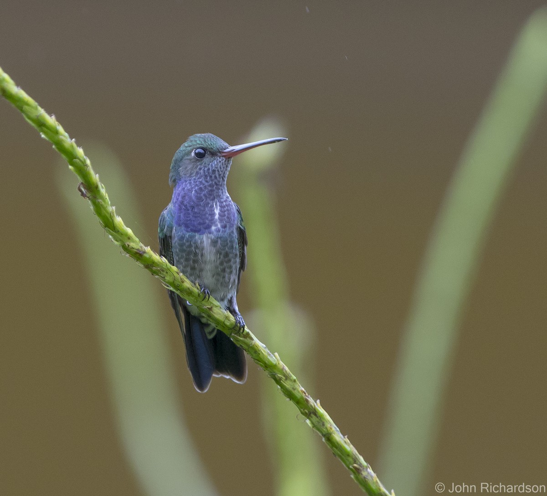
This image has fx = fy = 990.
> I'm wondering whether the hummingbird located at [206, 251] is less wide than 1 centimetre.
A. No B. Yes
A
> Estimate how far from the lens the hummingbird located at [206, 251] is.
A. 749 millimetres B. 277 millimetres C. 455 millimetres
B
